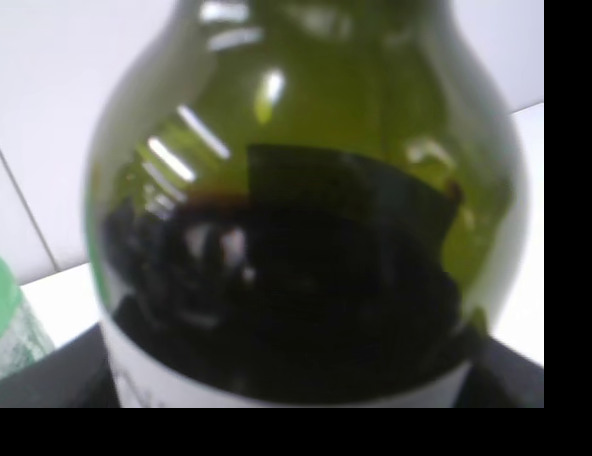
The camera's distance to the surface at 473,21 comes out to 522 millimeters.
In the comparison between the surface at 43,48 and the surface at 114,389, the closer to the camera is the surface at 114,389.
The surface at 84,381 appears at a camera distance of 68 millimeters.
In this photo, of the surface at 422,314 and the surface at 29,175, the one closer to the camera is the surface at 422,314.
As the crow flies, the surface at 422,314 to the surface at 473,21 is 531 millimeters.
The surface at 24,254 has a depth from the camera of 395 millimeters.
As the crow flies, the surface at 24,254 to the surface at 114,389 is 382 millimeters.
